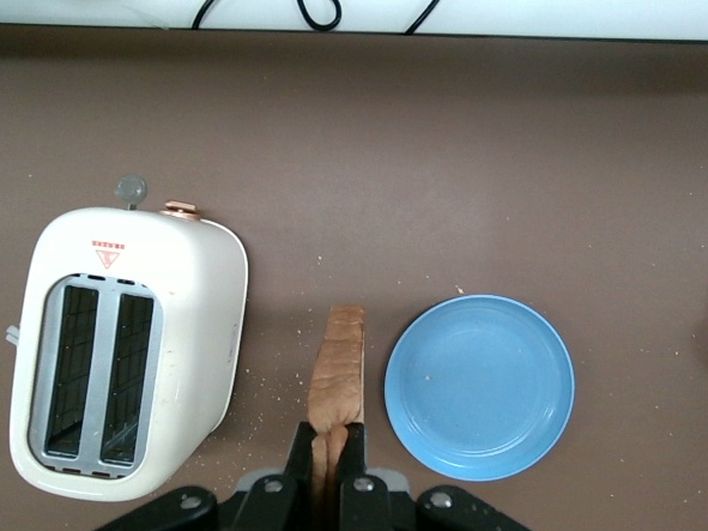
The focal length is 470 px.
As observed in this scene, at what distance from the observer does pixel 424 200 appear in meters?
0.500

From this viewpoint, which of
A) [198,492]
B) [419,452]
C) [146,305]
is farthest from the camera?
[419,452]

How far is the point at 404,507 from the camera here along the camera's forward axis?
113mm

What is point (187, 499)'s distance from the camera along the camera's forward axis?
0.355 feet

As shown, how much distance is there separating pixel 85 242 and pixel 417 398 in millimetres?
348

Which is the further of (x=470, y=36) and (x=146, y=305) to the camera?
(x=470, y=36)

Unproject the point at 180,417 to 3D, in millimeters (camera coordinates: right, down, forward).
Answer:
(-132, 115, 350)

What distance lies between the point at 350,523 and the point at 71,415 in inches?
14.45

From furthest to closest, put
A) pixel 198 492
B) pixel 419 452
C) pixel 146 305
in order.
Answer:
pixel 419 452
pixel 146 305
pixel 198 492

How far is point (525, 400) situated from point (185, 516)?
46.3 cm

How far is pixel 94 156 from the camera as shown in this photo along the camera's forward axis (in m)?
0.497

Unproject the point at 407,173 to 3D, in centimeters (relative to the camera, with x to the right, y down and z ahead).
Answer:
(5.8, -9.9, 49.9)

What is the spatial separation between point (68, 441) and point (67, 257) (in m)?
0.148

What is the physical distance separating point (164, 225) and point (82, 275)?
0.229 ft

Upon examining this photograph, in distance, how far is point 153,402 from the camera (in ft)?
1.109

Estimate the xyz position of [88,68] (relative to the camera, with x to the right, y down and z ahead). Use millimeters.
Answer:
(-282, -209, 495)

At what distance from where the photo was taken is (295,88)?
496mm

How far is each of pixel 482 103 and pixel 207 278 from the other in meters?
0.340

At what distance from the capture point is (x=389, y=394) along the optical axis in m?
0.484

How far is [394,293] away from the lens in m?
0.503

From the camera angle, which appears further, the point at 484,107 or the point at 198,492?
the point at 484,107

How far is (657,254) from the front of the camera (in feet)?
1.650

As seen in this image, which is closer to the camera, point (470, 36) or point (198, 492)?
point (198, 492)
